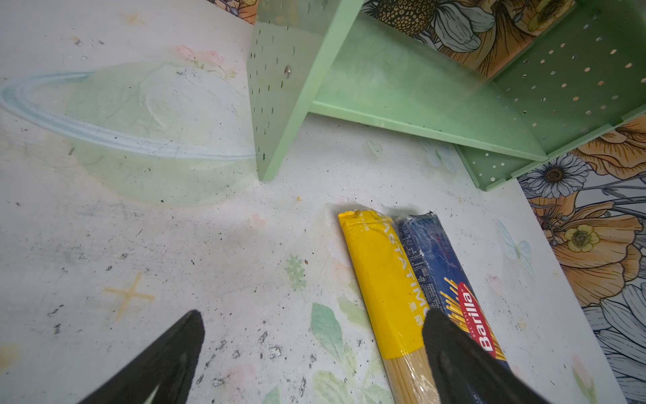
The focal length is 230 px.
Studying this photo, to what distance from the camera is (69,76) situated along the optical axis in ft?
0.75

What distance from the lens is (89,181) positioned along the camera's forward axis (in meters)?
0.20

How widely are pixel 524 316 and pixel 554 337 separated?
7.5 centimetres

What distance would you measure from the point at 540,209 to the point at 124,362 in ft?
2.96

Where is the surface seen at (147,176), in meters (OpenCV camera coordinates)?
(-0.162, -0.017, 0.219)

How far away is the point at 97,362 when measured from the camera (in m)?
0.15

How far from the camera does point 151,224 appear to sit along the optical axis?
0.667ft

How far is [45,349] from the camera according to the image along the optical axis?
0.15 m

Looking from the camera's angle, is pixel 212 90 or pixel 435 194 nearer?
pixel 212 90

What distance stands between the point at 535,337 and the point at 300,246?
0.43 metres

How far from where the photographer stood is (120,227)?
19.2 centimetres

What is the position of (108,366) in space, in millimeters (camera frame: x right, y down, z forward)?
(-141, 110, 155)

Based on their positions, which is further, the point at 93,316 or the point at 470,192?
the point at 470,192

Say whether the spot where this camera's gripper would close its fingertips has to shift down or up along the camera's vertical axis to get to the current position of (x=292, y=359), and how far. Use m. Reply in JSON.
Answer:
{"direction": "down", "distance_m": 0.088}

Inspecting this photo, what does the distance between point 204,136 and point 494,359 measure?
0.29 meters

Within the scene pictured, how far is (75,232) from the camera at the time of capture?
178 millimetres

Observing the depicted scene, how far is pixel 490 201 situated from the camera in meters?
0.51

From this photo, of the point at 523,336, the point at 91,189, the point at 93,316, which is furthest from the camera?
the point at 523,336

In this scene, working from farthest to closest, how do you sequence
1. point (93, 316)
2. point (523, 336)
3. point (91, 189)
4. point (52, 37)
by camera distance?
point (523, 336) > point (52, 37) > point (91, 189) > point (93, 316)

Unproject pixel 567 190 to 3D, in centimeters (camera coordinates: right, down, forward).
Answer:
(66.1, -1.0, 59.4)

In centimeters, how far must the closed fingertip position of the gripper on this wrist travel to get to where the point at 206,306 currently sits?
14.2

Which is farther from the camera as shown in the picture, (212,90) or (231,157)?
(212,90)

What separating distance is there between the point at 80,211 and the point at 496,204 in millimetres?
692

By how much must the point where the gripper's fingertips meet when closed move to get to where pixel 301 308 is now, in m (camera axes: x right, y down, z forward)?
(-0.013, 0.056, 0.134)

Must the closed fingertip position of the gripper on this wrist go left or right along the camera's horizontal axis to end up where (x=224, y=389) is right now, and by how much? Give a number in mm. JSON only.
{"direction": "left", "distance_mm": 69}

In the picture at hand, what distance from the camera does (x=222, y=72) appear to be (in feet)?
1.06

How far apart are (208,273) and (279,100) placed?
6.32 inches
